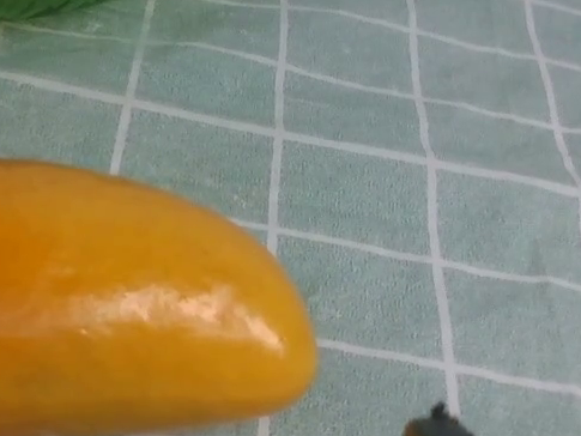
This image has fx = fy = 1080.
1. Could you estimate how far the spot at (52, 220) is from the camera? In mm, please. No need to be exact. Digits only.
212
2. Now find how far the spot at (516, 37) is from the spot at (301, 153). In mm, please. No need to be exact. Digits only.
121
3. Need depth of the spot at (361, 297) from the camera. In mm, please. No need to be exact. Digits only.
298
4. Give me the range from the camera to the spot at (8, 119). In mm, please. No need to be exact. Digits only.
315
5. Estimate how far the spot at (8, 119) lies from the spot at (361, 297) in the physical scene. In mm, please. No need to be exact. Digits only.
115
